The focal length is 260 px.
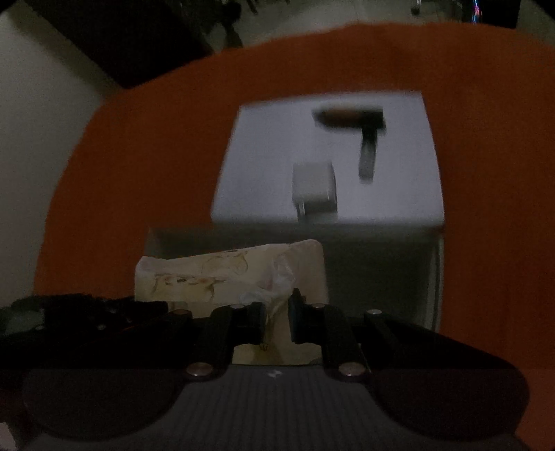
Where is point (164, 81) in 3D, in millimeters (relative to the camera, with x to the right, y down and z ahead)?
(-426, -573, 741)

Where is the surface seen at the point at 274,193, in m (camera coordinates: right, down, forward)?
(-0.010, -0.067, 0.382)

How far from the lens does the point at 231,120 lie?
1.727ft

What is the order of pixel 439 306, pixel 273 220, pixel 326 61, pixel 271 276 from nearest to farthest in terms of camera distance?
pixel 271 276
pixel 439 306
pixel 273 220
pixel 326 61

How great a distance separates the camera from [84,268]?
59.3cm

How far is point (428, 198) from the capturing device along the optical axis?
29.6 cm

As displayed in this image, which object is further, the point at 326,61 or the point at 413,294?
the point at 326,61

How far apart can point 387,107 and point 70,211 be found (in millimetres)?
1012

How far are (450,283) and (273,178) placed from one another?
0.987 ft

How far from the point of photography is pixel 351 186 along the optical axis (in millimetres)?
343

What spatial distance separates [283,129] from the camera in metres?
0.41

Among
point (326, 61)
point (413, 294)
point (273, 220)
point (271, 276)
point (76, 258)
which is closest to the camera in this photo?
point (271, 276)

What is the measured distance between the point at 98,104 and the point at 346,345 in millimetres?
1752

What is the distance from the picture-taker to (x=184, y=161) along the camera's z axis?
54.2 cm

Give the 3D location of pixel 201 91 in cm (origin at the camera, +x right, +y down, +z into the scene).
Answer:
(-22.3, -41.3, 61.5)

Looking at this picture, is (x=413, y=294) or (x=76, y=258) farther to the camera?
(x=76, y=258)

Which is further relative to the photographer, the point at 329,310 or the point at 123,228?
the point at 123,228

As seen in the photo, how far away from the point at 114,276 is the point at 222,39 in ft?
5.10

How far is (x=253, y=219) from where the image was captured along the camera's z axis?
381 millimetres

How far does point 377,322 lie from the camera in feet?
0.28

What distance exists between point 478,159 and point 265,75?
50.1cm

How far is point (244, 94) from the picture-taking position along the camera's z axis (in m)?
0.54

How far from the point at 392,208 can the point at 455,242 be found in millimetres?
106
